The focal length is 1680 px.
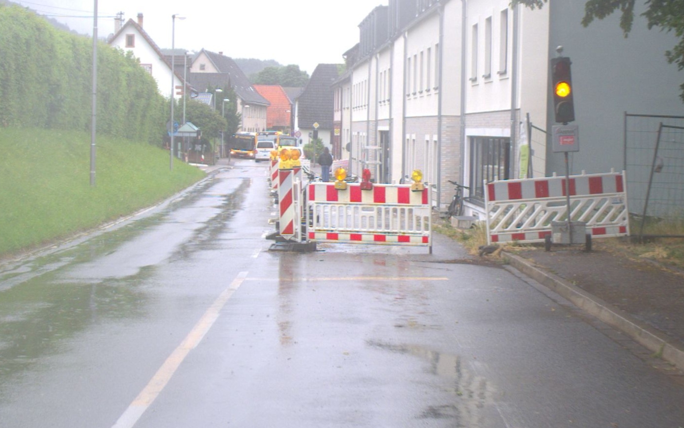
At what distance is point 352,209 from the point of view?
87.3ft

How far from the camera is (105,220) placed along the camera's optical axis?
3464cm

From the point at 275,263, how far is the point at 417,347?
108 inches

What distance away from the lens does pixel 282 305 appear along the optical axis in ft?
87.6

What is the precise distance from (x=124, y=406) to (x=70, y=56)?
4853 centimetres

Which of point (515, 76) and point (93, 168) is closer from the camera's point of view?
point (515, 76)

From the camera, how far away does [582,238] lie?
23.4m

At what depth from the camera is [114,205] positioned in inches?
1532

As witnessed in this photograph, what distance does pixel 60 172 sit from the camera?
37.1 metres

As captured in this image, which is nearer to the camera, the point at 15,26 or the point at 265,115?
the point at 265,115

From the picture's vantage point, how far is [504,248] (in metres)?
24.7

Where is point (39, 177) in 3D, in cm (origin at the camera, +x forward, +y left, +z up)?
(3455, 625, 74)

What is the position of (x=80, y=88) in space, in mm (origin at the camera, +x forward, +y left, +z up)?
(59560, 9284, 4422)

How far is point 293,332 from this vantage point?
27.0m

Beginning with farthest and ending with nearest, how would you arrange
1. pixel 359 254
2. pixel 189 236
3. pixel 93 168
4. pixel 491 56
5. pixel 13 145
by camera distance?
pixel 93 168 > pixel 491 56 > pixel 13 145 > pixel 189 236 > pixel 359 254

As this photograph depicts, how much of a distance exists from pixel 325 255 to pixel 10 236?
4.94m

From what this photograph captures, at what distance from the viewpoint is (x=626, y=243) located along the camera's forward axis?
2425 cm

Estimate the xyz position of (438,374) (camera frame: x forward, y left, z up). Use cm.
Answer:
(2659, -153, -251)

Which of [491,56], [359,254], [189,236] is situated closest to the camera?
[359,254]

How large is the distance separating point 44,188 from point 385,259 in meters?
9.85

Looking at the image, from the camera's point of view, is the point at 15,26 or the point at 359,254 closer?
the point at 359,254

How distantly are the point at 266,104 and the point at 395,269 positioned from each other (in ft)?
10.9

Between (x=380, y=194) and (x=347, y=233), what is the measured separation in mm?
842
